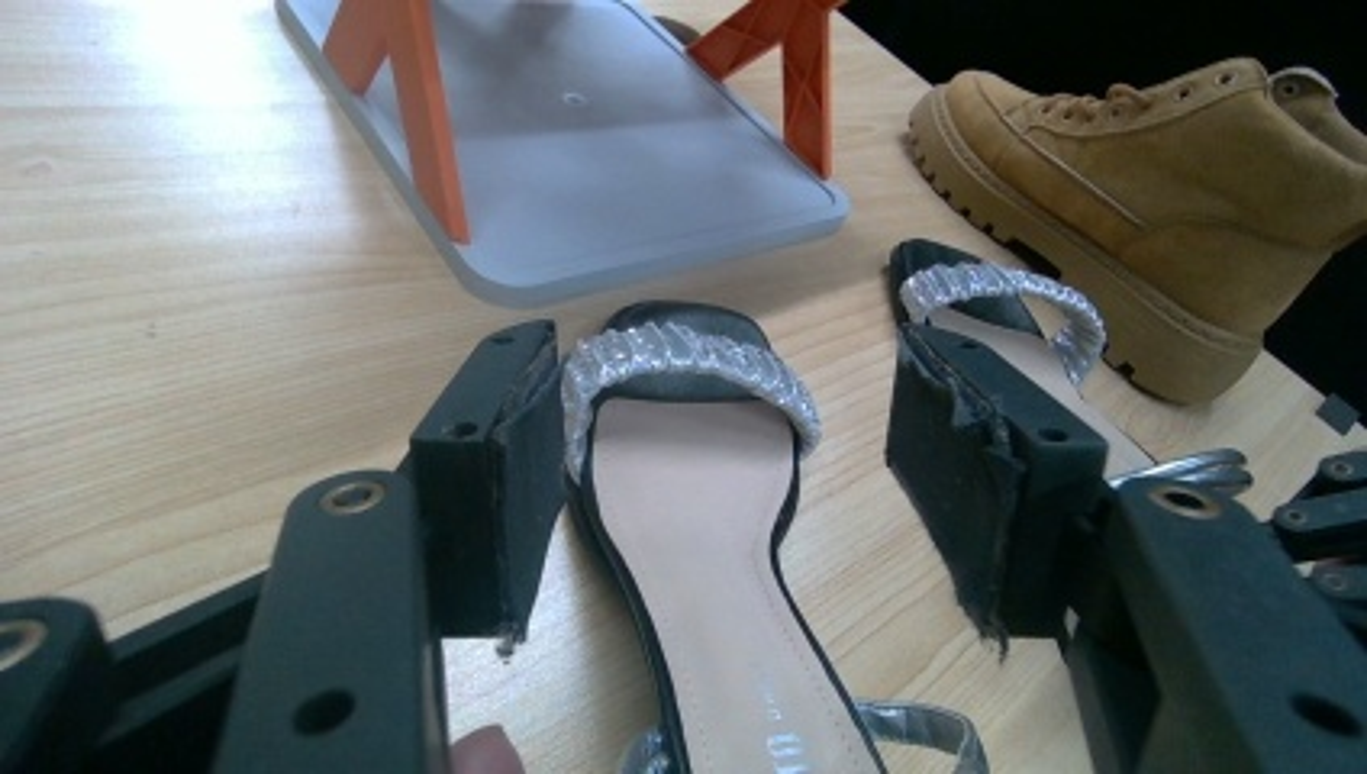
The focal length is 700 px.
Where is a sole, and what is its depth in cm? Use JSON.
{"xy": [1175, 353], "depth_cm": 38.6}
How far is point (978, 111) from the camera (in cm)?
46.4
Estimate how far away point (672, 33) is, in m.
0.517
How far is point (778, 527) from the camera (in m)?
0.235
